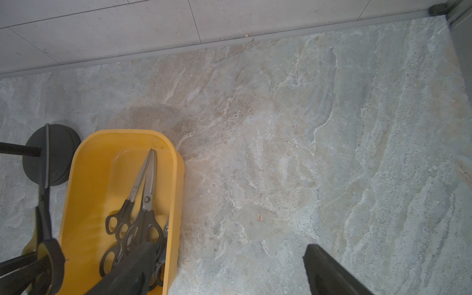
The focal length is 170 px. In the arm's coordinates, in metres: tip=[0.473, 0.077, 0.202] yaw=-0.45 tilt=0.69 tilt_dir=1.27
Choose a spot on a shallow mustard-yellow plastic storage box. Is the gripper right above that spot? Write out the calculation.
Shallow mustard-yellow plastic storage box: at (110, 154)
Going straight down, the gripper lands at: (243, 214)
Offset right in the image ≈ -0.239 m
Offset up in the image ≈ 0.095 m
Image right, in the arm's axes = (cos(yaw), sin(yaw)) = (cos(-0.45), sin(-0.45)) = (0.900, -0.435)
Image up, in the arm's axes = (-sin(yaw), cos(yaw)) = (0.435, 0.900)
Move = offset right × image right + offset up × image up = -0.239 × (0.900, -0.435) + 0.095 × (0.435, 0.900) = (-0.174, 0.189) m
Target = tip + move = (0.473, 0.077) + (-0.174, 0.189) = (0.299, 0.266) m
Distance to move = √((-0.174)² + 0.189²) = 0.257 m
Lined up (within 0.02 m)? 0.257 ≥ 0.02, so no
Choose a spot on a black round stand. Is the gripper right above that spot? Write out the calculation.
Black round stand: at (64, 139)
Going straight down, the gripper lands at: (243, 214)
Offset right in the image ≈ -0.341 m
Offset up in the image ≈ 0.125 m
Image right, in the arm's axes = (cos(yaw), sin(yaw)) = (cos(-0.45), sin(-0.45)) = (0.900, -0.435)
Image up, in the arm's axes = (-sin(yaw), cos(yaw)) = (0.435, 0.900)
Move = offset right × image right + offset up × image up = -0.341 × (0.900, -0.435) + 0.125 × (0.435, 0.900) = (-0.253, 0.261) m
Target = tip + move = (0.473, 0.077) + (-0.253, 0.261) = (0.220, 0.338) m
Distance to move = √((-0.253)² + 0.261²) = 0.363 m
Lined up (within 0.02 m)? 0.363 ≥ 0.02, so no
